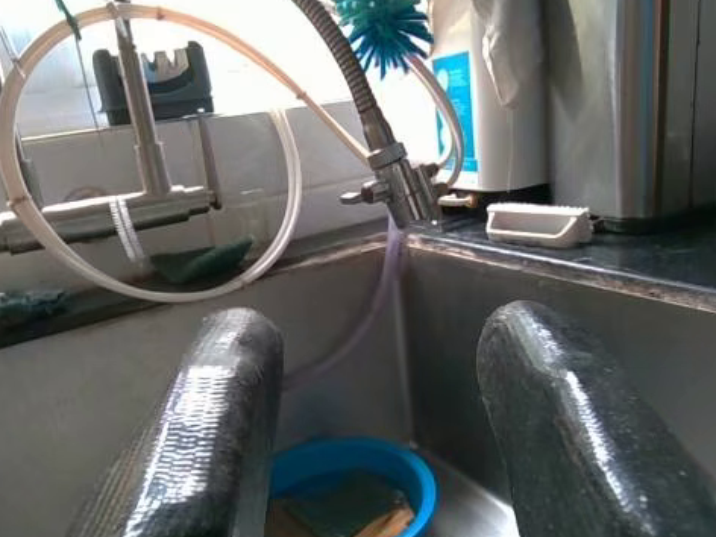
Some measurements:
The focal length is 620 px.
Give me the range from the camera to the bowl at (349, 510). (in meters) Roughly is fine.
0.50 m

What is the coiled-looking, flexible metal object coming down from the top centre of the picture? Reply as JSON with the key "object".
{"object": "faucet hose"}

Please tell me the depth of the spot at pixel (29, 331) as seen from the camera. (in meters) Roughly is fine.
0.42 m

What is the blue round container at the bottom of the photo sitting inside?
A metal sink

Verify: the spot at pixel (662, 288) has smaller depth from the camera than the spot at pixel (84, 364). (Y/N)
Y

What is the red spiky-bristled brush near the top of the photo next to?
The spiky brush is teal, not red; it's by a white container

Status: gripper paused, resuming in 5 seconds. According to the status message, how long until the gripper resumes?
The gripper resumes in 5 seconds.

